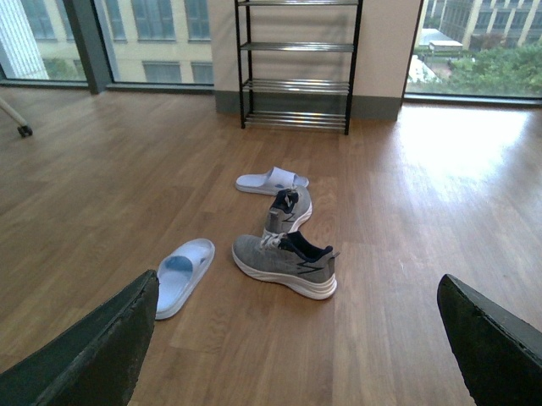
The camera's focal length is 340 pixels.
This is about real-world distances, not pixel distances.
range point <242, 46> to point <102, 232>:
41.7 inches.
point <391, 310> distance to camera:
28.0 inches.
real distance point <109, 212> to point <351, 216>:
28.8 inches.
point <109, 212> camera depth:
40.5 inches.
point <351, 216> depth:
39.6 inches.
